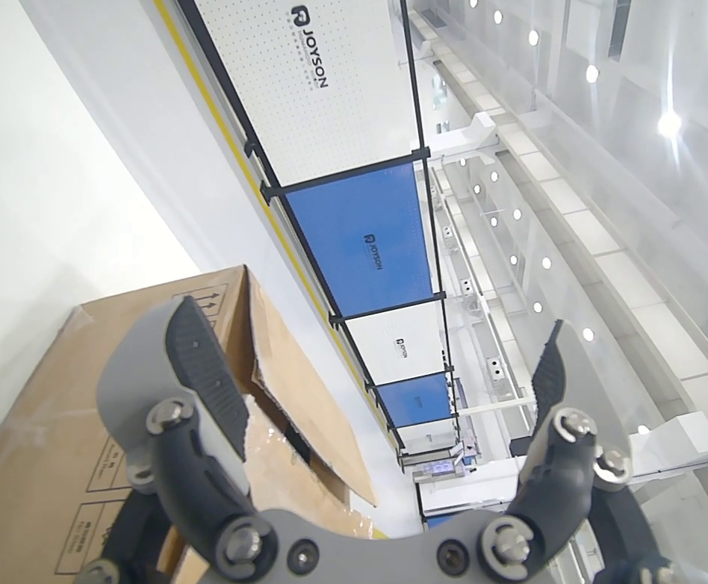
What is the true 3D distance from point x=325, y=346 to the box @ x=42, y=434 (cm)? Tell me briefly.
Estimated: 293 cm.

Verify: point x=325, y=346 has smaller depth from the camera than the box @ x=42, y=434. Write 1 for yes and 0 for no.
0

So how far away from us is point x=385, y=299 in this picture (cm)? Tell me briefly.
Roughly 333 cm from the viewpoint.

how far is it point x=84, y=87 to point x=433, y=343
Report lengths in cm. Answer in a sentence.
I get 333 cm.

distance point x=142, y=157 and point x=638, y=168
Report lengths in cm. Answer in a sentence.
I'd say 635 cm.

